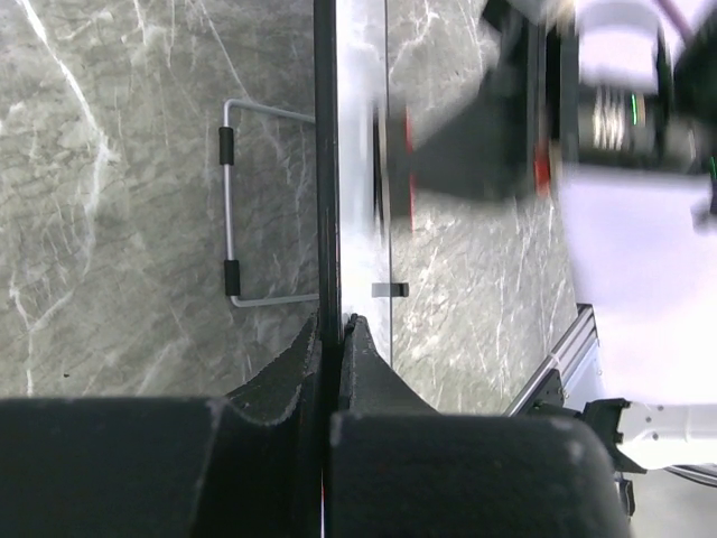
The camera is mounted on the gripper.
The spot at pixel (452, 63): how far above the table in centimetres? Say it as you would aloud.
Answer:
zero centimetres
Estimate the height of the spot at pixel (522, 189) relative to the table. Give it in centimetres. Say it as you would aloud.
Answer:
nineteen centimetres
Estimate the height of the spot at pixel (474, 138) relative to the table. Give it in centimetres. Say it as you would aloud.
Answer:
seventeen centimetres
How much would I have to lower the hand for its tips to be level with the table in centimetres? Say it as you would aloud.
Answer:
nineteen centimetres
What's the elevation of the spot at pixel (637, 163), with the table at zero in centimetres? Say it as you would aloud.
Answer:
twenty-three centimetres
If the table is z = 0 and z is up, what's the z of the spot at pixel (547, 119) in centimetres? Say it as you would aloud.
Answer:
twenty centimetres
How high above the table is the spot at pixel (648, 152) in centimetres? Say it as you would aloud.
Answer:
twenty-three centimetres
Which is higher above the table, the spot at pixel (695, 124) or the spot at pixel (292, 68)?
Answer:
the spot at pixel (695, 124)
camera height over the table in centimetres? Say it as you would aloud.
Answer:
thirty centimetres
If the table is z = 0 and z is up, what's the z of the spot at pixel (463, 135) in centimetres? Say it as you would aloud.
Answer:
sixteen centimetres
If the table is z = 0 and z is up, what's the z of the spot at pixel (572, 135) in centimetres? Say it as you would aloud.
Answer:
twenty-one centimetres
